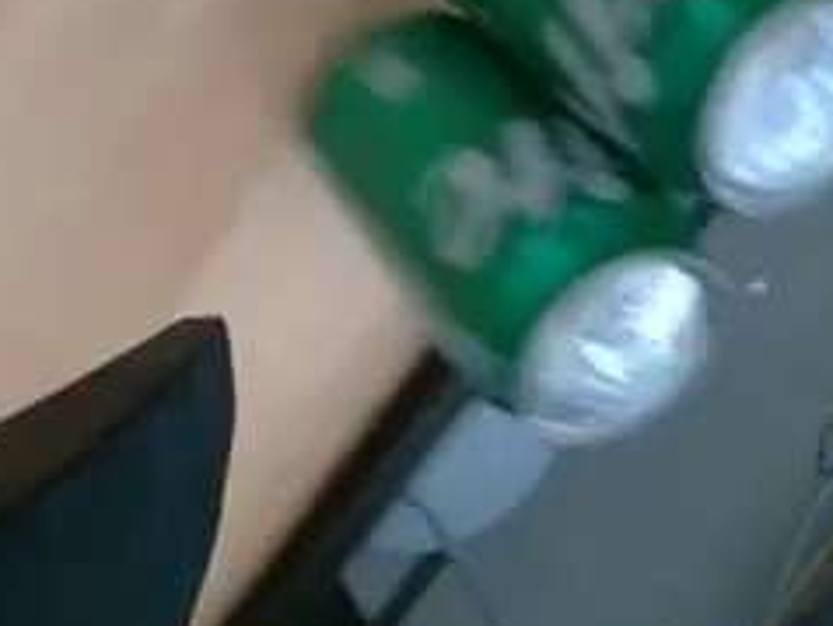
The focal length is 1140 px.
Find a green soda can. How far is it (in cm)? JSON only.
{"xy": [533, 243], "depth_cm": 24.9}
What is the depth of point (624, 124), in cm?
25.2
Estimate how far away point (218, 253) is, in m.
0.343
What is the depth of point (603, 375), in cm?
25.7
